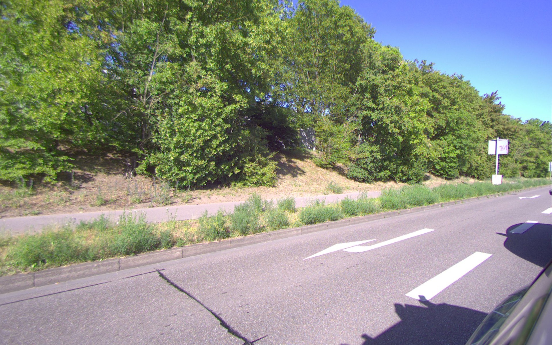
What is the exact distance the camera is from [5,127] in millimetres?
7842

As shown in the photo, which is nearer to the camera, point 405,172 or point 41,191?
point 41,191

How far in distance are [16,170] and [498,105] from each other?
4928 centimetres

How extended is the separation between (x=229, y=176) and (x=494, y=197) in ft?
53.3

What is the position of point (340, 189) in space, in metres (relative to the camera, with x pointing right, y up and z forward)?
(3.58, -1.03, 14.91)

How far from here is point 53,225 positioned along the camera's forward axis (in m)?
5.29

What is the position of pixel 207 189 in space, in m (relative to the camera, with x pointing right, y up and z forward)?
(-2.50, -0.77, 10.97)

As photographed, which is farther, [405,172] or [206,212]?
[405,172]

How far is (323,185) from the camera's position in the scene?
599 inches

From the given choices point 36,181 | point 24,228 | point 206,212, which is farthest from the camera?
point 36,181

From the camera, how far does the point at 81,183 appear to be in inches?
355

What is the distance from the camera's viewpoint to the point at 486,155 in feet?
110

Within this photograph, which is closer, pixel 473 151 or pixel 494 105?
pixel 473 151

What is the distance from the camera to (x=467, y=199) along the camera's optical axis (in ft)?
49.5

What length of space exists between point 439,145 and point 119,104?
22.4 meters

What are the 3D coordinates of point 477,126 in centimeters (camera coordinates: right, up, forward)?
(1991, 398, 2775)

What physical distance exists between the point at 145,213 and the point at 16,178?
3.73 meters

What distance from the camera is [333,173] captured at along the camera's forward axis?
1799 cm

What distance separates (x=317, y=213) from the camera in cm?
763

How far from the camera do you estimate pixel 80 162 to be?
10.0m

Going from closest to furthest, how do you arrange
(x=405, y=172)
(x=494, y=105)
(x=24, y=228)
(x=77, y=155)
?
(x=24, y=228) < (x=77, y=155) < (x=405, y=172) < (x=494, y=105)

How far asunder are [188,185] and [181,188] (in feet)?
1.23

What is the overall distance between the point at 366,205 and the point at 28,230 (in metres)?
8.48
